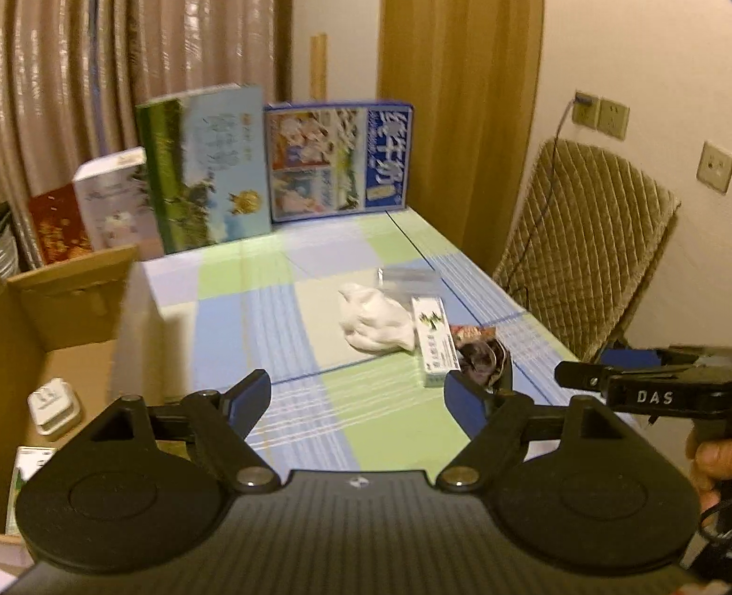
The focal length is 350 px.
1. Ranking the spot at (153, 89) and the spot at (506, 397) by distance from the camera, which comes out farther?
spot at (153, 89)
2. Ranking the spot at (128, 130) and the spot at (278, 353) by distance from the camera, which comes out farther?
spot at (128, 130)
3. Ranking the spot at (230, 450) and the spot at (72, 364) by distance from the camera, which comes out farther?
spot at (72, 364)
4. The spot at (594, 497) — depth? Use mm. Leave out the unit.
46
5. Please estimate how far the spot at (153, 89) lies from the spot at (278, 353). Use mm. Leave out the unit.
1292
